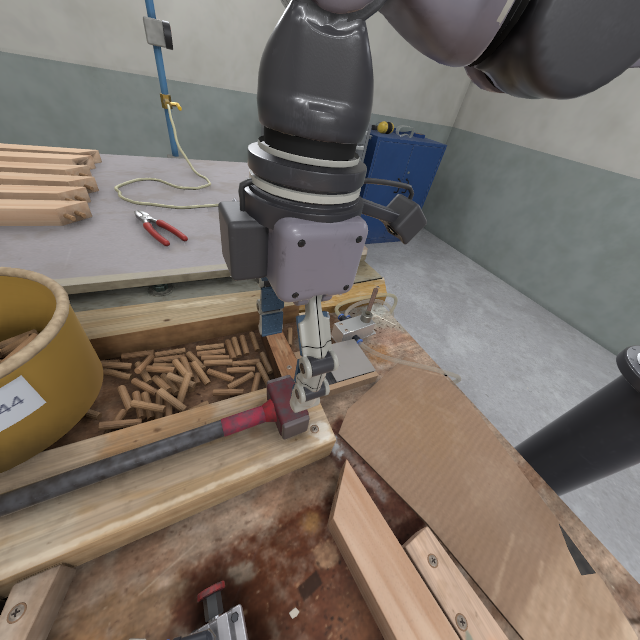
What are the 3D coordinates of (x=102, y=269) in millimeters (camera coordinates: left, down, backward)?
(394, -92, -491)

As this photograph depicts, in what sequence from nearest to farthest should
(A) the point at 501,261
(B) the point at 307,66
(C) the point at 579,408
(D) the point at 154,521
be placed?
(B) the point at 307,66 < (D) the point at 154,521 < (C) the point at 579,408 < (A) the point at 501,261

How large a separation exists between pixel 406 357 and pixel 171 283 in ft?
1.612

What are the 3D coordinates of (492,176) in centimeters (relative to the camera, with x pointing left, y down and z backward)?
(-160.0, -133.1, -251.1)

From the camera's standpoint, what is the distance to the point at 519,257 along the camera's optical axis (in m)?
2.432

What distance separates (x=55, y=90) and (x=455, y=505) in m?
2.565

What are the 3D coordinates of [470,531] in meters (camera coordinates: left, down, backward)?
(-0.181, 0.255, -0.326)

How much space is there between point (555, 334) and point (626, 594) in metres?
2.281

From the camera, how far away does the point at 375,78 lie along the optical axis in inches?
85.98

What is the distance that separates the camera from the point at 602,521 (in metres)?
1.111

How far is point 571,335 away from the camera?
6.844 ft

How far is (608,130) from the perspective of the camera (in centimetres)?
181.8

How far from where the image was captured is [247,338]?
50.3 cm

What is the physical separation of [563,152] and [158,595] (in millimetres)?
3075

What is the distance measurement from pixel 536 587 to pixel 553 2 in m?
0.478

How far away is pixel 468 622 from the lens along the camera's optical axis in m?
0.250

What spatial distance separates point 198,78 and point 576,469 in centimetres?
256.6

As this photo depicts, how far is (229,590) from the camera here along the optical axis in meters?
0.261

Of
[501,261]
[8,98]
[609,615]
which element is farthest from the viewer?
[501,261]

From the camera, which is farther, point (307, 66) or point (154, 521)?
point (154, 521)

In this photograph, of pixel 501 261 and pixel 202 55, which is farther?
pixel 501 261

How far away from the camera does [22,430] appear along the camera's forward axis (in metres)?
0.251
